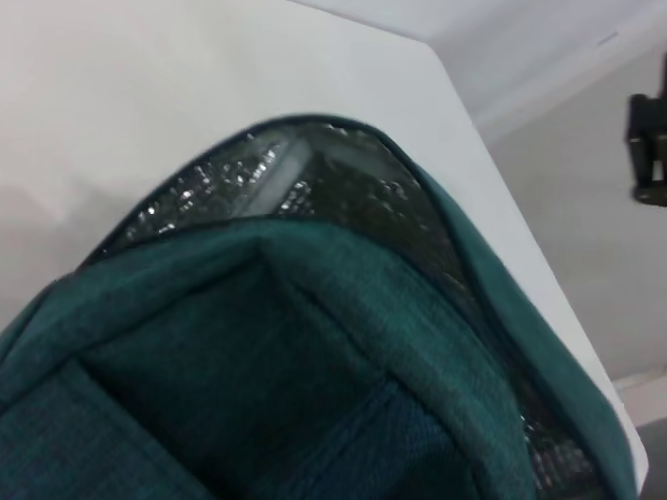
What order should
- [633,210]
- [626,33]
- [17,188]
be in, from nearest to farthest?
1. [17,188]
2. [626,33]
3. [633,210]

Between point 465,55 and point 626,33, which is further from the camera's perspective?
point 626,33

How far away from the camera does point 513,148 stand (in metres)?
1.646

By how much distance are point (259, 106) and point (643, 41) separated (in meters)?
1.154

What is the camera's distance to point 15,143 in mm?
302

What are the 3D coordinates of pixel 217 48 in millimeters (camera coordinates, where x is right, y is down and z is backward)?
(-82, -142, -464)

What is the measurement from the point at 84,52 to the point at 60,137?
66 millimetres

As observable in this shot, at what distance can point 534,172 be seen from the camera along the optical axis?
5.382ft

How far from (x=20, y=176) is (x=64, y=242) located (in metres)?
0.035

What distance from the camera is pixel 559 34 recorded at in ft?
3.399

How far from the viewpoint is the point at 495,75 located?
3.589 ft

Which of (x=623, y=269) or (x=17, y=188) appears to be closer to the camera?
(x=17, y=188)

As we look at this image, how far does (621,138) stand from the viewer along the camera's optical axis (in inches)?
60.62

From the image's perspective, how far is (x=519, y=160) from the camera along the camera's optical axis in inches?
64.90

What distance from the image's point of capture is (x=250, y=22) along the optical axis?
20.27 inches

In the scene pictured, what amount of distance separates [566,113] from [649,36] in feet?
0.921

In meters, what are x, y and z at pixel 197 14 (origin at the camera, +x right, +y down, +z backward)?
(-0.096, -0.166, -0.463)

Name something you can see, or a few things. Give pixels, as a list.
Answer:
- bag (310,346)
